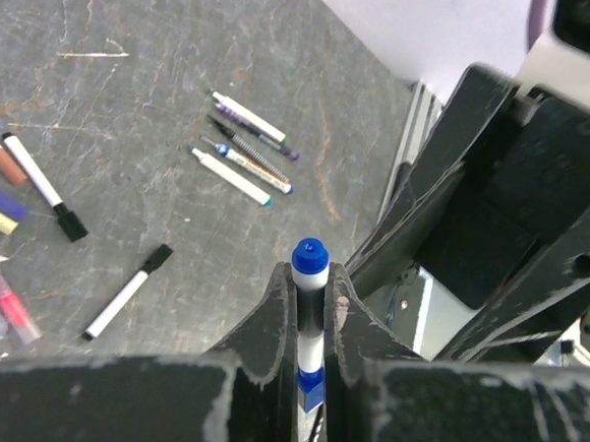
Prompt: Of the surface at (325,222) and the surface at (187,123), which is a longer way from the camera?
Response: the surface at (325,222)

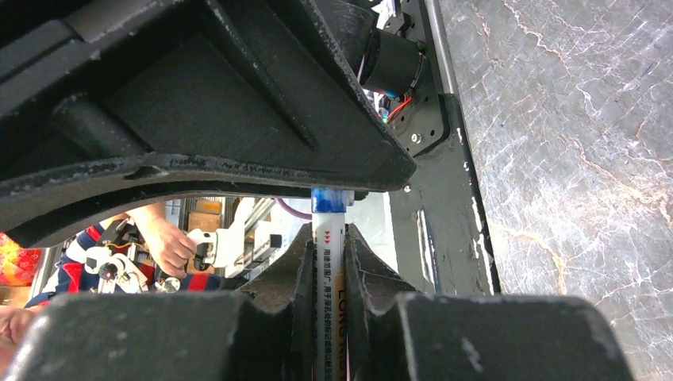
Prompt: Of the surface at (61,178) and the surface at (490,232), which is a longer way from the camera?
Response: the surface at (490,232)

